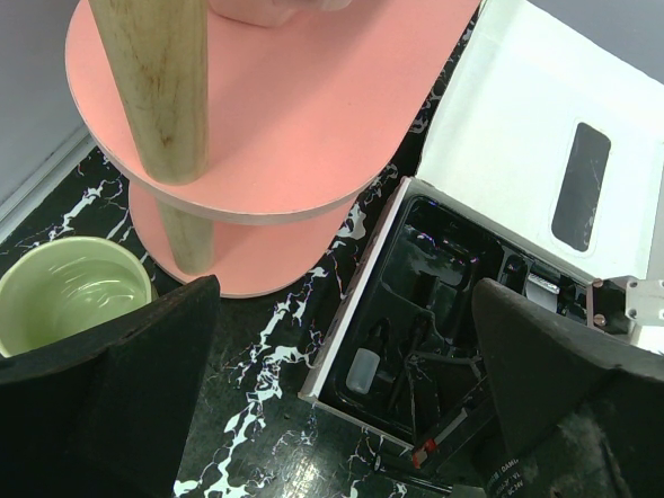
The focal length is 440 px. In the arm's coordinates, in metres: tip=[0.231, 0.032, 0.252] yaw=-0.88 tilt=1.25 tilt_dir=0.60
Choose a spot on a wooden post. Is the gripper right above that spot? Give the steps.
Wooden post: at (148, 1)
Where the gripper would land: (269, 356)
Offset right in the picture ≈ -0.065 m
Offset up in the picture ≈ 0.058 m
Picture right, in the arm's axes = (cos(yaw), sin(yaw)) = (cos(-0.88), sin(-0.88)) = (0.637, -0.771)
Picture up, in the arm's axes = (-sin(yaw), cos(yaw)) = (0.771, 0.637)
Move = offset right · picture right + offset up · picture up = -0.065 · (0.637, -0.771) + 0.058 · (0.771, 0.637) = (0.003, 0.087) m
Goal = tip + move = (0.231, 0.032) + (0.003, 0.087) = (0.234, 0.119) m
Distance to move = √(0.003² + 0.087²) = 0.087 m
Lined up (within 0.02 m)? 0.087 ≥ 0.02, so no
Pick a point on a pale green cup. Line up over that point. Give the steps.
Pale green cup: at (70, 284)
Where the gripper would land: (269, 356)
Offset right in the picture ≈ -0.152 m
Offset up in the picture ≈ 0.042 m
Picture right, in the arm's axes = (cos(yaw), sin(yaw)) = (cos(-0.88), sin(-0.88)) = (0.637, -0.771)
Picture up, in the arm's axes = (-sin(yaw), cos(yaw)) = (0.771, 0.637)
Move = offset right · picture right + offset up · picture up = -0.152 · (0.637, -0.771) + 0.042 · (0.771, 0.637) = (-0.064, 0.144) m
Goal = tip + move = (0.231, 0.032) + (-0.064, 0.144) = (0.167, 0.176) m
Distance to move = √((-0.064)² + 0.144²) = 0.158 m
Lined up before the move (within 0.02 m)? 0.158 ≥ 0.02, so no
